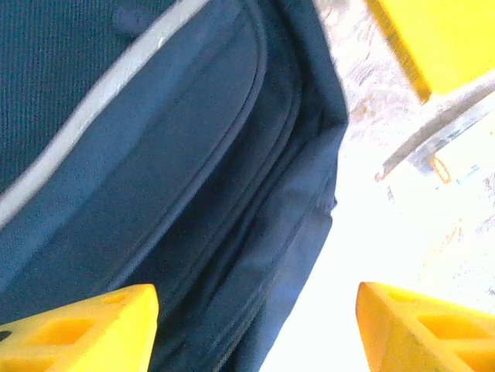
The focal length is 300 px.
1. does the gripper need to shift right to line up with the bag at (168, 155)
no
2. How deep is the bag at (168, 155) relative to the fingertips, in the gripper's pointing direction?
Ignoring sideways offset, the bag at (168, 155) is ahead of the fingertips along the tool axis by 61 mm.
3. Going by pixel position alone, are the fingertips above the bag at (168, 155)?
No.
